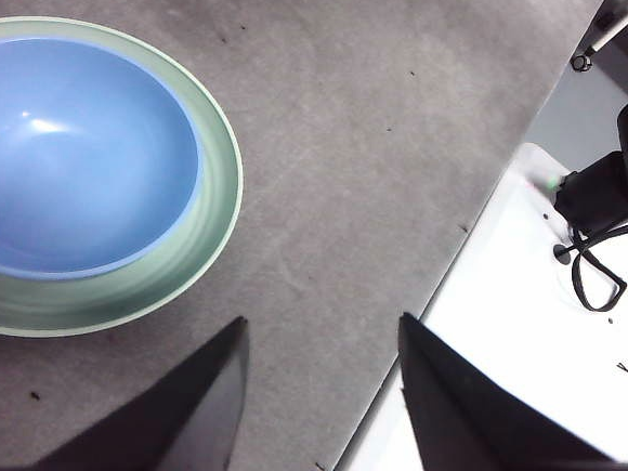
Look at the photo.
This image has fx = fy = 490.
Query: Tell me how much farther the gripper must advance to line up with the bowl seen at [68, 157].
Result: It's 18.7 centimeters.
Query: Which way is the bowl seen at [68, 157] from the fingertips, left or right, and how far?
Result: It's 15.6 centimeters to the left.
